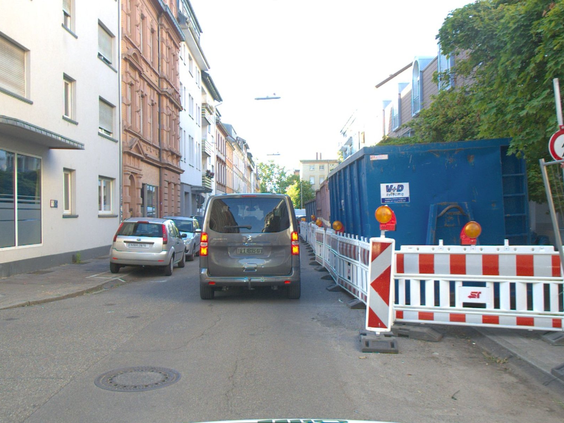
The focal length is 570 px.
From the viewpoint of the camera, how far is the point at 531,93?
8209 mm

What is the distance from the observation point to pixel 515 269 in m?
7.10

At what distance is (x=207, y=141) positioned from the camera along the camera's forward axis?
5152 centimetres

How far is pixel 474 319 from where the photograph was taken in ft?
23.8

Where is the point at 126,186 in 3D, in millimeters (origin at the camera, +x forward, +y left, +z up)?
(23738, 6542, 990)

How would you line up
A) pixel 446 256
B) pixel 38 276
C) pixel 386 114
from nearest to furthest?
pixel 446 256, pixel 38 276, pixel 386 114

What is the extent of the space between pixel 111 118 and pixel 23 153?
27.3 ft

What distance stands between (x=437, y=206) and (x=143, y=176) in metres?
20.7

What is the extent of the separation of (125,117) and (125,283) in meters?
11.9

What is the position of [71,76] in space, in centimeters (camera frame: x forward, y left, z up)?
(1800, 673, 410)

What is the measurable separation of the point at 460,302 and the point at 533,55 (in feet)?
13.0

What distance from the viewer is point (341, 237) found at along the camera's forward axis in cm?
1182

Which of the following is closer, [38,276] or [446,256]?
[446,256]

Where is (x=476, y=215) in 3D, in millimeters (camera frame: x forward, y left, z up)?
(7748, -2629, -57)

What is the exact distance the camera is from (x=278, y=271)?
382 inches

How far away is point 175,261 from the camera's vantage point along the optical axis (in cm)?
1581

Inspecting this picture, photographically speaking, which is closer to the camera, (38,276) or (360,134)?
(38,276)

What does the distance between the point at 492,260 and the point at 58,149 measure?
45.0 feet

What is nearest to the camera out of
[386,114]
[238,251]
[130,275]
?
[238,251]

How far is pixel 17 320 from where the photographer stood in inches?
332

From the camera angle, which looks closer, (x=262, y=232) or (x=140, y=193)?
(x=262, y=232)

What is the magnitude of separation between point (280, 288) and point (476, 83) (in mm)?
5163

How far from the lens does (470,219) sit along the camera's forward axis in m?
8.88
